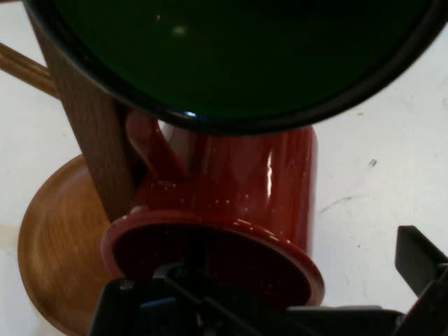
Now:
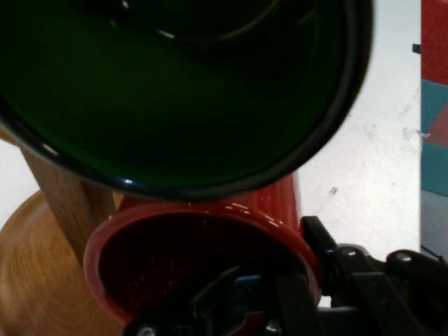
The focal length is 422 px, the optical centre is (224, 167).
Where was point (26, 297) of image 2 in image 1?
[58, 266]
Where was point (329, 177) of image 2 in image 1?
[368, 149]
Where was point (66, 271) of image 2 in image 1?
[99, 242]
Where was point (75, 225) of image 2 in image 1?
[113, 187]
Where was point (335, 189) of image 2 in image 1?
[375, 161]
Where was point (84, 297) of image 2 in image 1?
hidden
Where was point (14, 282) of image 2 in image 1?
[46, 251]
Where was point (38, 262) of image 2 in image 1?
[70, 231]
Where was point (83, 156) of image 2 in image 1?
[138, 83]
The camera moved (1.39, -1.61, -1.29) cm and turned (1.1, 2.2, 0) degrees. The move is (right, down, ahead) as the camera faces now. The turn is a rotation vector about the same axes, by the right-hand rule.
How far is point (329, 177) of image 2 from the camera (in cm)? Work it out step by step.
Same point in image 1: (368, 149)
Lens distortion: small
With the camera's turn undone = (368, 149) rotated by (-1.1, -2.2, 0) degrees = (350, 157)
Parallax in x = 350 - 329 = 21 px
Pixels from centre = 350 - 224 = 126 px
Depth = (focal length · move right - pixels from centre · move ahead) / parallax = (422 · 1.39 - 126 · (-1.29)) / 21 = (586.58 - (-162.54)) / 21 = 749.12 / 21 = 35.7 cm
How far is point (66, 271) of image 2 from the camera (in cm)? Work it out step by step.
Same point in image 1: (99, 242)
Lens distortion: small
With the camera's turn undone = (99, 242) rotated by (-1.1, -2.2, 0) degrees = (81, 251)
Parallax in y = 251 - 271 = -20 px
Pixels from centre = 251 - 167 = 84 px
Depth = (focal length · move down - pixels from centre · move ahead) / parallax = (422 · (-1.61) - 84 · (-1.29)) / (-20) = (-679.42 - (-108.36)) / (-20) = -571.06 / (-20) = 28.6 cm
